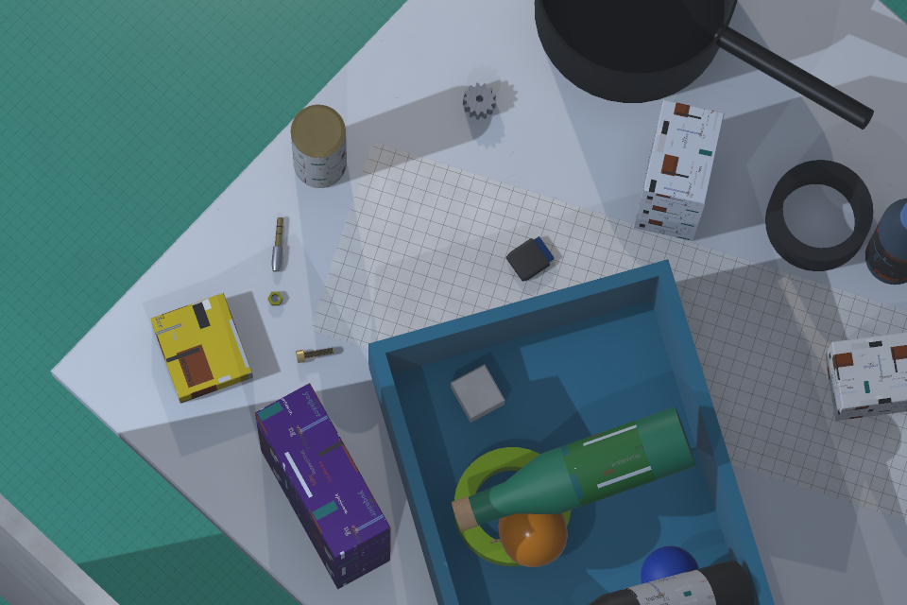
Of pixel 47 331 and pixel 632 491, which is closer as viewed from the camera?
pixel 632 491

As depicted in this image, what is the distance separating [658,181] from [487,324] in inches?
8.42

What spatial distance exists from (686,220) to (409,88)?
32.0 cm

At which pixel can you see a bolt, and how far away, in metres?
(313, 354), 4.086 metres

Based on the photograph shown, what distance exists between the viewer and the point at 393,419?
12.993 feet

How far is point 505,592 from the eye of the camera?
4.046 metres

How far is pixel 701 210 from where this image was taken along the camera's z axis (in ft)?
13.104

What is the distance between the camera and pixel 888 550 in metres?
4.064

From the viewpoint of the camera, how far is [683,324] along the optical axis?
3984 millimetres

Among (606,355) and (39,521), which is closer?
(606,355)

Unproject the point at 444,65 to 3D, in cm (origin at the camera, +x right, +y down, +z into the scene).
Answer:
(-0.9, -23.7, 415.7)

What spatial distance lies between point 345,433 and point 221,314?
16.8 centimetres

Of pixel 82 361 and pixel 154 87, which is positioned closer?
pixel 82 361

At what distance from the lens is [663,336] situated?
160.97 inches

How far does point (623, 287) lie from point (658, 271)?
0.122ft

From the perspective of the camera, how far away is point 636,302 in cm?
409.1

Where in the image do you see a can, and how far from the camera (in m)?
(318, 146), 4.000 m

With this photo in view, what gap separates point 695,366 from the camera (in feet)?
13.044

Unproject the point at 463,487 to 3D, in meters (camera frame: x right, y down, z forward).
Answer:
(0.010, 0.180, 4.042)
